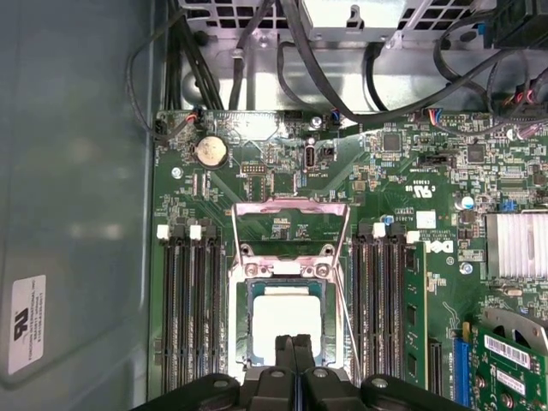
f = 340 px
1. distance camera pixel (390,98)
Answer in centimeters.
Somewhere near 24.8 cm.
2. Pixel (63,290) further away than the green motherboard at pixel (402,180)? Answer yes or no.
No.
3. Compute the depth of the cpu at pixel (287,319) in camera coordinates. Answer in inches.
About 8.5 in.
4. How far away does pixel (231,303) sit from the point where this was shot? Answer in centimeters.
22.4 cm, roughly.
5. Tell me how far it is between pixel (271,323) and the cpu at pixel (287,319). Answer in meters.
0.011 m or so.
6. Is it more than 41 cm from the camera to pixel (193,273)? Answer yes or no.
No.
